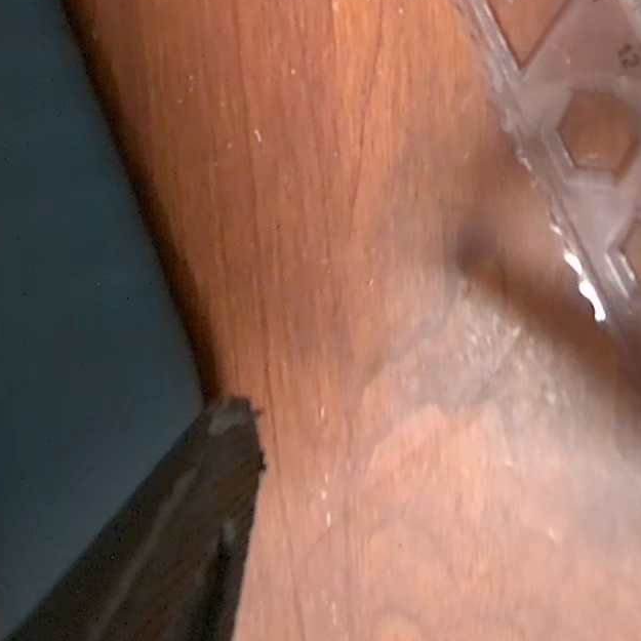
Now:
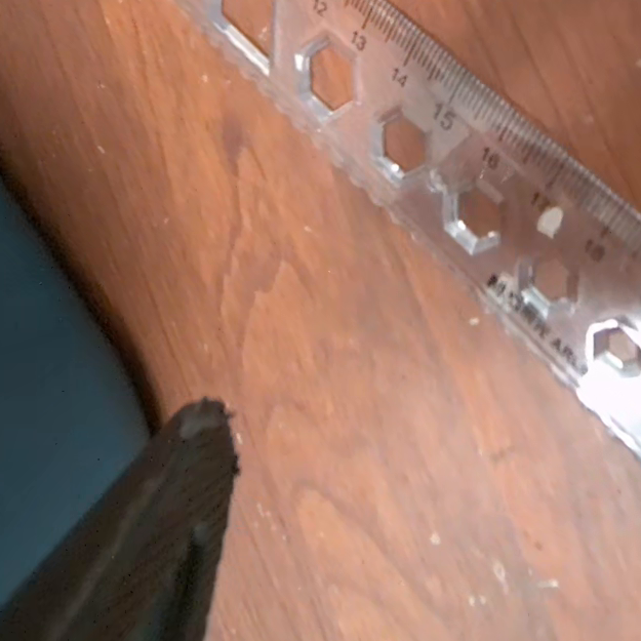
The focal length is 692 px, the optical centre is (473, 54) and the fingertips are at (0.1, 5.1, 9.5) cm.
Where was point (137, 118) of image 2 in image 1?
[333, 134]
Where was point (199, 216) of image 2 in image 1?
[379, 285]
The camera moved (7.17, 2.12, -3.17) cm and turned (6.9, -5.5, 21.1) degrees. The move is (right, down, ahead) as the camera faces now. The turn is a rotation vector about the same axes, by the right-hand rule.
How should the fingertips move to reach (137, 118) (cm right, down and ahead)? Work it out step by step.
In image 1: (333, 134)
Lens distortion: small
Corrected for the turn = (333, 134) rotated by (-6.9, 5.5, -21.1) degrees = (451, 251)
Disparity in x = 451 − 137 = 314 px
Pixels from centre = 451 − 473 = -22 px
Depth = (focal length × move right − pixels from centre × move ahead) ÷ disparity = (692 × 7.17 − (-22) × (-3.17)) ÷ 314 = (4961.64 − 69.74) ÷ 314 = 4891.9 ÷ 314 = 15.6 cm
Right of the camera = (x − centre x) × depth ÷ focal length = (137 − 473) × 15.6 ÷ 692 = -7.6 cm
Down from the camera = (y − centre y) × depth ÷ focal length = (118 − 54) × 15.6 ÷ 692 = 1.4 cm
Offset = (right, down, depth) − fingertips = (-7.6, 1.4, 15.6) − (0.1, 5.1, 9.5) = (-7.7, -3.7, 6.1) cm
Would closing now pinch that exact spot? no
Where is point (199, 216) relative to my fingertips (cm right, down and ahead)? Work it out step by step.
In image 1: (379, 285)
Lens distortion: small
Corrected for the turn = (379, 285) rotated by (-6.9, 5.5, -21.1) degrees = (551, 387)
Disparity in x = 551 − 199 = 352 px
Pixels from centre = 551 − 473 = 78 px
Depth = (focal length × move right − pixels from centre × move ahead) ÷ disparity = (692 × 7.17 − 78 × (-3.17)) ÷ 352 = (4961.64 − (-247.26)) ÷ 352 = 5208.9 ÷ 352 = 14.8 cm
Right of the camera ≈ -5.9 cm
Down from the camera ≈ 3.2 cm
Offset = (right, down, depth) − fingertips = (-5.9, 3.2, 14.8) − (0.1, 5.1, 9.5) = (-6.0, -1.9, 5.3) cm
Would closing now pinch that exact spot? no
